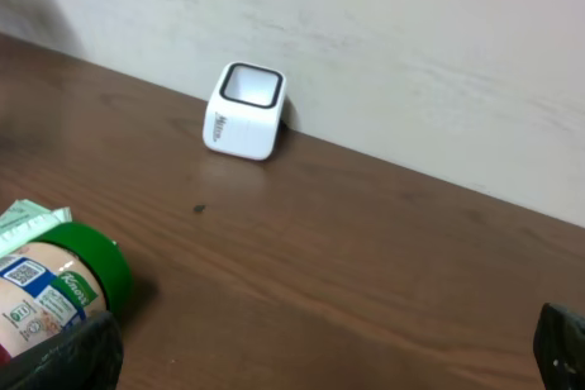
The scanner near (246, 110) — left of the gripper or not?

Yes.

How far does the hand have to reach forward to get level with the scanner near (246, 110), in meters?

0.40 meters.

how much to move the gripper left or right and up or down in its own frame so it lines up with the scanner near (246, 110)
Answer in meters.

Left 0.09 meters and down 0.04 meters.

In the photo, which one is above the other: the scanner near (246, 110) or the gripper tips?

The scanner near (246, 110).

